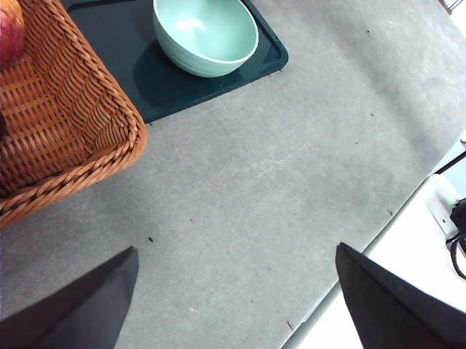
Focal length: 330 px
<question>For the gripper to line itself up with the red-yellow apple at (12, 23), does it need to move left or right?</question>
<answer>Left</answer>
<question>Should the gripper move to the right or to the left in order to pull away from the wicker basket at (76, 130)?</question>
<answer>Right</answer>
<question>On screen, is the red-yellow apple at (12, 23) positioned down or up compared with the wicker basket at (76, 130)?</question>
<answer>Up</answer>
